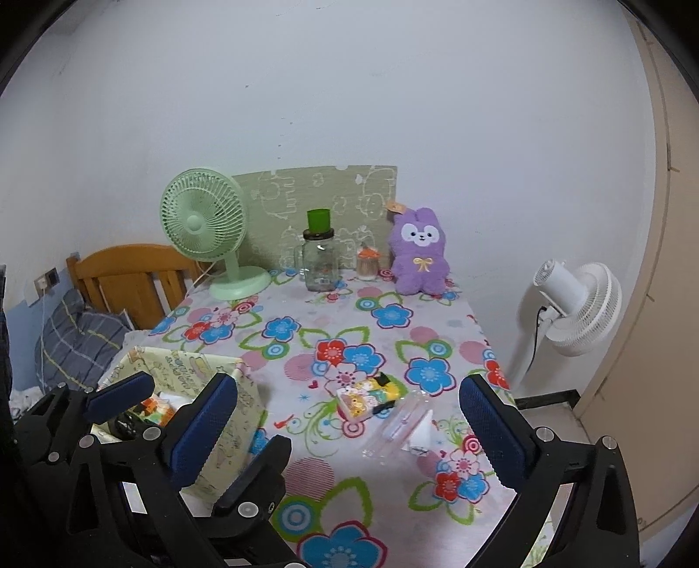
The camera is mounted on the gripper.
How far into the scene is the spot at x=303, y=82, counting from the camera? Roughly is fine. Reply in plain English.
The spot at x=303, y=82 appears at a camera distance of 51 cm.

Relative to the spot at x=201, y=501, how far back does the spot at x=138, y=200 sit? Roughly is fine. Reply in plain English.
The spot at x=138, y=200 is farther from the camera than the spot at x=201, y=501 by 47 cm.

Camera distance of the spot at x=564, y=285? Roughly is fine. Reply in plain English.
The image puts the spot at x=564, y=285 at a depth of 53 cm.

Can you tell if the spot at x=499, y=151 is closer to the camera than the spot at x=151, y=438? True or false?
False

Now find how far the spot at x=151, y=438 is from the spot at x=303, y=82. Roughly is fine. Reply in plain English.
Straight-line distance, the spot at x=303, y=82 to the spot at x=151, y=438: 74 cm.

